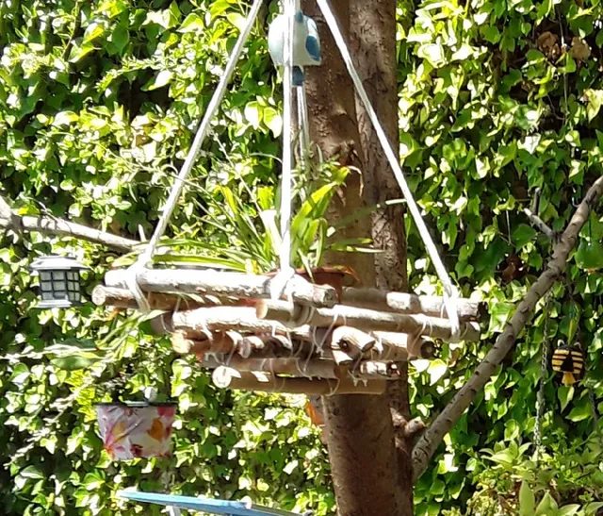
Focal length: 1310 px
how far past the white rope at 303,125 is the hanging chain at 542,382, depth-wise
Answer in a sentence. It's 0.55 m farther away.
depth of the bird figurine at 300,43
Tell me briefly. Roughly 1.88 m.
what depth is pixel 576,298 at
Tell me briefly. Around 2.89 m.
